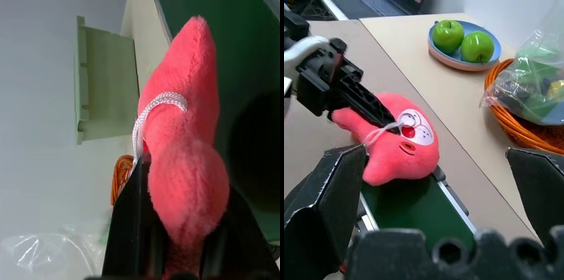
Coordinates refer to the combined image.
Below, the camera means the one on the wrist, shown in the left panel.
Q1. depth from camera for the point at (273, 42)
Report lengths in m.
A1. 0.103 m

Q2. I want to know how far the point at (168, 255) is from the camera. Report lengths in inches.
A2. 2.5 in

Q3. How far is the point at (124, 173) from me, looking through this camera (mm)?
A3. 431 mm

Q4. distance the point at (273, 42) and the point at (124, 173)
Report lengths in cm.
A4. 35.7 cm

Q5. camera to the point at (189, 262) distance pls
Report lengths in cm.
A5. 6.3 cm

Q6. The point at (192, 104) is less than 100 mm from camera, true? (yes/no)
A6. Yes

